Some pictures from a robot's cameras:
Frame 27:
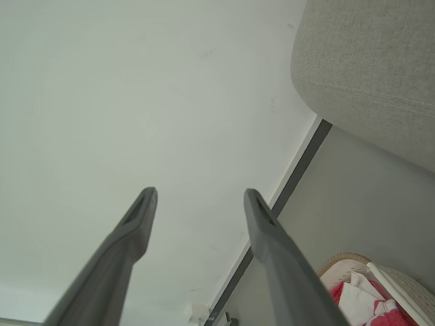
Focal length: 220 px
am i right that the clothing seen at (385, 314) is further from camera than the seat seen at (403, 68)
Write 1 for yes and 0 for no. 1
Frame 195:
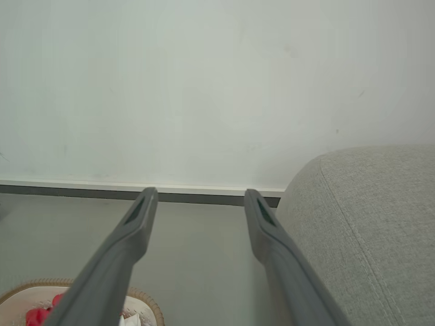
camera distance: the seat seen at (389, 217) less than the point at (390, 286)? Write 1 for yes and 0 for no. 0
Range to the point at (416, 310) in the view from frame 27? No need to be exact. 271 millimeters or so.
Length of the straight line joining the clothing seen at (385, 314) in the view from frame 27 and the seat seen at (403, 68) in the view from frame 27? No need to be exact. Roughly 339 millimeters.
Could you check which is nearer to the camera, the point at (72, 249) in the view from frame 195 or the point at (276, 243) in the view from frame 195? It looks like the point at (276, 243) in the view from frame 195 is nearer.
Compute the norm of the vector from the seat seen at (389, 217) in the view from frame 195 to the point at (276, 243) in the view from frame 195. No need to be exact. approx 193 millimeters
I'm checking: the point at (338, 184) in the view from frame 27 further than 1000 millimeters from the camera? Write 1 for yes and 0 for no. 0
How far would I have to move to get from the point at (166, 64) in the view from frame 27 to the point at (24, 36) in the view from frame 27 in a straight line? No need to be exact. Around 330 millimeters, point to point.
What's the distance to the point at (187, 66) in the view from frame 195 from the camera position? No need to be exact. About 508 millimeters.
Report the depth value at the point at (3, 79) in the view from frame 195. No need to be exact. It's about 553 millimeters away.
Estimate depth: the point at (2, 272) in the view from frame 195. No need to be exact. I'd say 504 millimeters.
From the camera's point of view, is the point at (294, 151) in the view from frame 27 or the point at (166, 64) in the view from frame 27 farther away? The point at (294, 151) in the view from frame 27, by depth.
